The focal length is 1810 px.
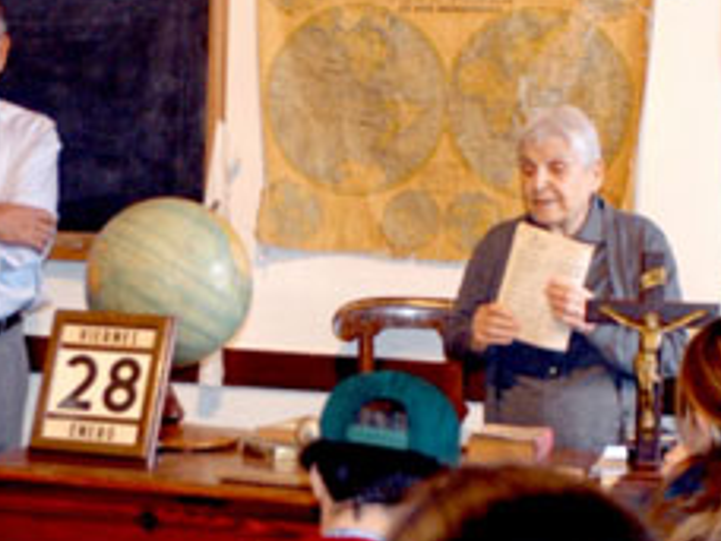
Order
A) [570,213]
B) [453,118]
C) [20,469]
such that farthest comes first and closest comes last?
[453,118], [570,213], [20,469]

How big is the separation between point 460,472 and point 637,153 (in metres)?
3.64

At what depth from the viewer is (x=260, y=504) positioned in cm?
360

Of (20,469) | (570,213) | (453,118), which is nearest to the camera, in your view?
(20,469)

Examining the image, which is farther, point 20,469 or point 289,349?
point 289,349

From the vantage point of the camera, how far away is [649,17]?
501 cm

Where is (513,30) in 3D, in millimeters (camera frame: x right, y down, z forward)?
(423, -665, 5076)

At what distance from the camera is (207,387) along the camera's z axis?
5315mm

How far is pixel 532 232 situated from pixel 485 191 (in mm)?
979

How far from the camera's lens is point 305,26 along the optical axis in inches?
204

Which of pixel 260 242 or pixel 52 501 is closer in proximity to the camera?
pixel 52 501

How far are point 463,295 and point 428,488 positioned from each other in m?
3.00

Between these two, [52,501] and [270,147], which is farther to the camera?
[270,147]

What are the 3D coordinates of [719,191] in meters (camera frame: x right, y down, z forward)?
(0.98, -0.21, 5.02)

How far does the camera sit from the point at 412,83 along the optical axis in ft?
16.9

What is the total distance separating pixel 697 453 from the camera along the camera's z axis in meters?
2.50

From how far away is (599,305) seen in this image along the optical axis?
4.02 meters

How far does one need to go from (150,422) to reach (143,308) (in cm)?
34

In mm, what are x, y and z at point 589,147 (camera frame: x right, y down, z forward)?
(540, -291, 4328)

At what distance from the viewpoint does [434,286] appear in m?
5.18

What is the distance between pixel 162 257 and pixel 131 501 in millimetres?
617

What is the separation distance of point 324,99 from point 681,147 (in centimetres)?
101

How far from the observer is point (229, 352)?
526cm
